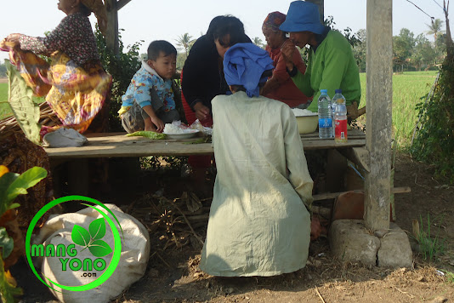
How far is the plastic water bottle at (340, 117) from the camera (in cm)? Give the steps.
Opposite edges: (339, 93), (340, 142)
Physical span ≈ 36.4 cm
Span in pixels = sqrt((340 - 339)^2 + (142 - 93)^2) = 49 px
Focal length ≈ 420 px
Distance = focal length * physical span / span in pixels = 420 * 36.4 / 49 = 312.0 cm
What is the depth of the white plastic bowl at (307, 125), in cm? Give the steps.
Opposite edges: (296, 122), (318, 122)
Physical span ≈ 17.7 cm
Span in pixels = 318 - 296 = 22 px
Distance = focal length * physical span / span in pixels = 420 * 17.7 / 22 = 337.9 cm
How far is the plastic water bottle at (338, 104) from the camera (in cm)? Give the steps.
Opposite edges: (337, 89), (339, 113)
Physical span ≈ 19.3 cm
Span in pixels = sqrt((339 - 337)^2 + (113 - 89)^2) = 24 px
Distance = focal length * physical span / span in pixels = 420 * 19.3 / 24 = 337.8 cm
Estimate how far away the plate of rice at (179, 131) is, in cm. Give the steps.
Opposite edges: (163, 130), (199, 130)
Physical span ≈ 30.6 cm
Span in pixels = 199 - 163 = 36 px
Distance = focal length * physical span / span in pixels = 420 * 30.6 / 36 = 357.0 cm
